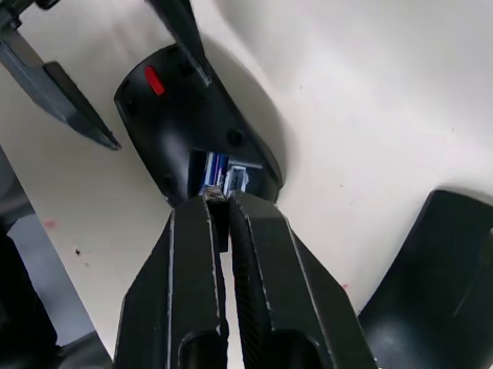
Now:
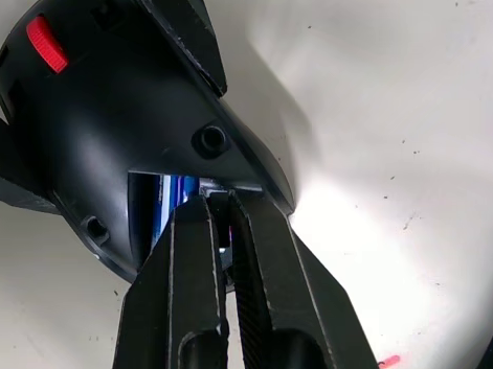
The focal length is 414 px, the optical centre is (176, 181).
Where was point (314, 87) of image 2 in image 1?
[302, 122]
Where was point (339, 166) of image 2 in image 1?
[315, 167]
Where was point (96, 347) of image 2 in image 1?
hidden
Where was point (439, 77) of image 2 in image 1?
[371, 120]
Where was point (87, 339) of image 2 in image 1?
hidden
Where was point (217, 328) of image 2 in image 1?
on the gripper
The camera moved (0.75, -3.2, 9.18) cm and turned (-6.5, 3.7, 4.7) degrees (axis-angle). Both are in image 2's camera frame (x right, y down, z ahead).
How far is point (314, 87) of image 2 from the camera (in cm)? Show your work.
Match in image 1: (302, 122)
Lens distortion: small
With the camera's turn undone = (302, 122) rotated by (6.5, -3.7, -4.7) degrees = (269, 65)
Shift in x = 269 - 314 = -45 px
Pixels from centre = 269 - 176 = 93 px
Depth = (focal length · move right - pixels from centre · move ahead) / shift = (414 · 0.75 - 93 · 9.18) / (-45) = (310.5 - 853.74) / (-45) = -543.24 / (-45) = 12.1 cm
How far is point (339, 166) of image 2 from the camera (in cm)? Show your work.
Match in image 1: (315, 167)
Lens distortion: small
With the camera's turn undone = (315, 167) rotated by (6.5, -3.7, -4.7) degrees = (284, 110)
Shift in y = 110 - 166 = -56 px
Pixels from centre = 110 - 181 = -71 px
Depth = (focal length · move down - pixels from centre · move ahead) / shift = (414 · (-3.2) - (-71) · 9.18) / (-56) = (-1324.8 - (-651.78)) / (-56) = -673.02 / (-56) = 12.0 cm
